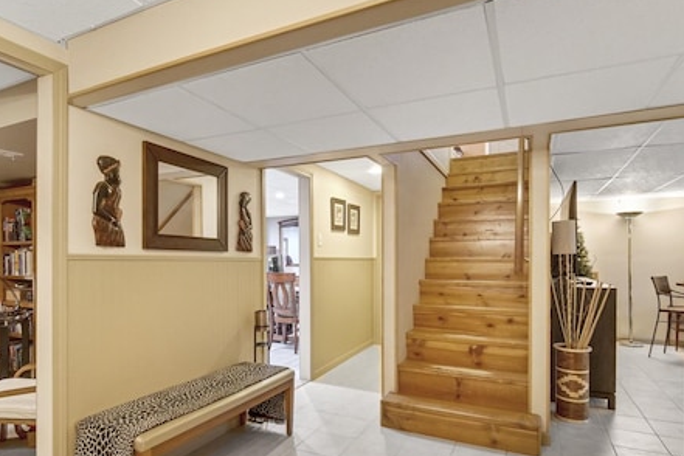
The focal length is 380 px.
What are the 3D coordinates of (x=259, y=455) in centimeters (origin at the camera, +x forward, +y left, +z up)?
(247, 56, -156)

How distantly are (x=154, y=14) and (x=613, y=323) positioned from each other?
4.06 m

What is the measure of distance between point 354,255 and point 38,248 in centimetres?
367

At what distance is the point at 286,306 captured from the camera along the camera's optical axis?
5639mm

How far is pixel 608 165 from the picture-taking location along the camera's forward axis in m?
3.74

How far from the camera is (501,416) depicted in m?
2.62

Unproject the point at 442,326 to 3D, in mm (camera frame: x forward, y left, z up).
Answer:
(3576, -954, -954)

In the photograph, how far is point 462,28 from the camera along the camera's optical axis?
1416mm

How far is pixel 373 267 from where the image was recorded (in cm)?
574

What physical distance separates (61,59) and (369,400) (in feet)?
10.9

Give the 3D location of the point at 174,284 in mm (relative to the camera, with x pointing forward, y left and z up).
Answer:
(2557, 1138, -397)

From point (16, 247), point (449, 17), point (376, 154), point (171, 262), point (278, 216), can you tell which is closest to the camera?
point (449, 17)

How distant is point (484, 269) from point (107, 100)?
343 centimetres

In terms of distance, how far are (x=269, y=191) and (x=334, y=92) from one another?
4.42 meters

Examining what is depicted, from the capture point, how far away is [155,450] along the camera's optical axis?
1785 mm

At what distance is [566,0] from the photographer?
1265 millimetres

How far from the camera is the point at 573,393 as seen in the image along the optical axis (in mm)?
3044

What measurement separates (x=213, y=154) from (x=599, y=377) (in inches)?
150

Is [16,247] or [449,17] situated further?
[16,247]

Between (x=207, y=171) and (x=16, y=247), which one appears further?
(x=16, y=247)

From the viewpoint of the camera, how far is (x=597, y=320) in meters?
3.35

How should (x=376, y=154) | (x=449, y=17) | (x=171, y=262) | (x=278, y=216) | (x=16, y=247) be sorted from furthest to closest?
(x=278, y=216) → (x=16, y=247) → (x=376, y=154) → (x=171, y=262) → (x=449, y=17)
